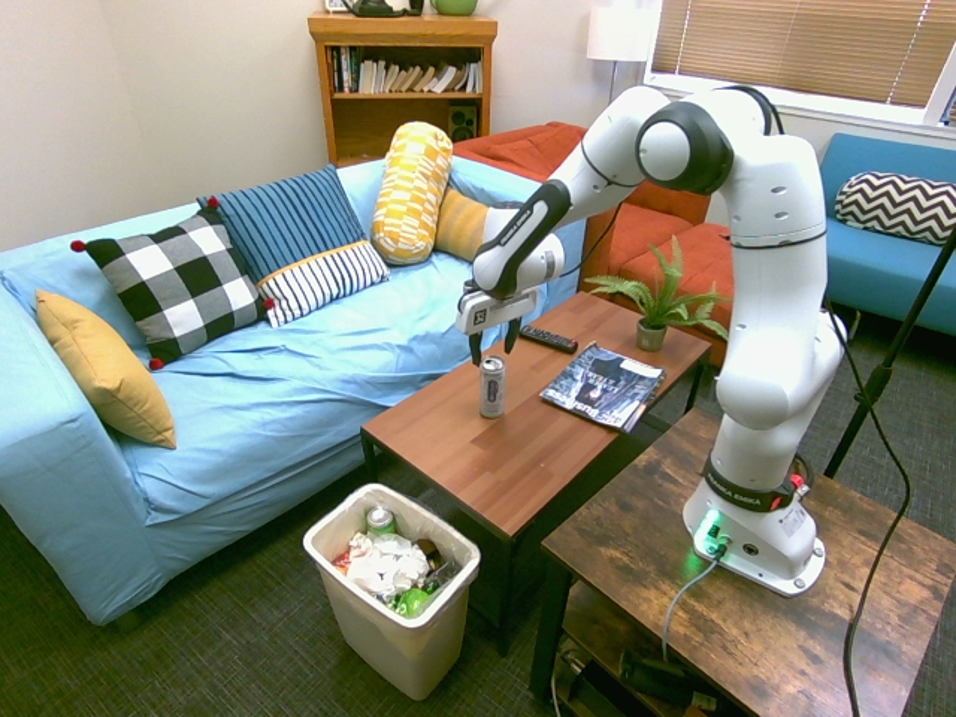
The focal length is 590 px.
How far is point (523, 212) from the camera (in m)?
0.93
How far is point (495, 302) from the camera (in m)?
1.19
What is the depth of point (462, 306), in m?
1.15
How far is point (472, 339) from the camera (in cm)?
123.4
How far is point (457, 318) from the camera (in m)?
1.18
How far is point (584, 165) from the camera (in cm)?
86.2
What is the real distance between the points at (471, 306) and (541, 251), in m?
0.19
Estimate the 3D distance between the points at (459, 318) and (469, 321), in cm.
2.3
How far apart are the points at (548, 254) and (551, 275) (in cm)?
4.1
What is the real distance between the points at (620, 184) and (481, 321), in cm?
42.5
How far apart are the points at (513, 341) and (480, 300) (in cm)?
17.5
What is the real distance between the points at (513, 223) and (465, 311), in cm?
25.3
